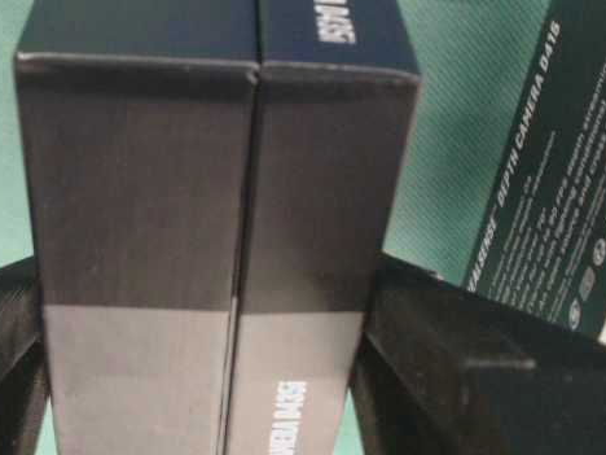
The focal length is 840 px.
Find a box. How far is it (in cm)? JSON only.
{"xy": [337, 75], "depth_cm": 9.8}
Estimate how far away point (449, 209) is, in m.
0.247
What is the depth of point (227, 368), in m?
0.130
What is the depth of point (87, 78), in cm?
9.7
